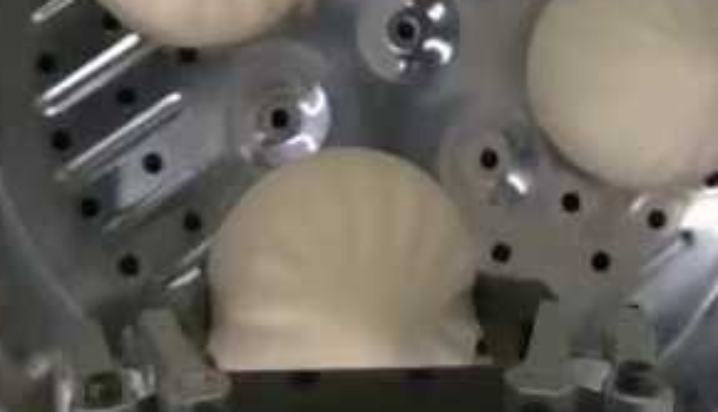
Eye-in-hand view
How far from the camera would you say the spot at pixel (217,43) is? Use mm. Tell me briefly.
From where the picture was taken, the spot at pixel (217,43) is about 247 millimetres away.

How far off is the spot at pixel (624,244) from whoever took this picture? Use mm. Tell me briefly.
The spot at pixel (624,244) sits 285 millimetres from the camera.

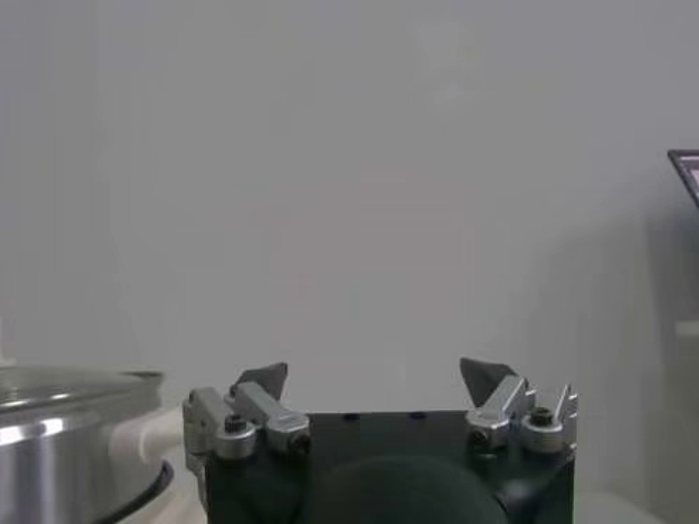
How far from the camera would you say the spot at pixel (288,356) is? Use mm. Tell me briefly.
From where the picture was taken, the spot at pixel (288,356) is about 633 millimetres away.

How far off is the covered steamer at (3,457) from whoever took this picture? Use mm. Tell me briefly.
The covered steamer at (3,457) sits 219 millimetres from the camera.

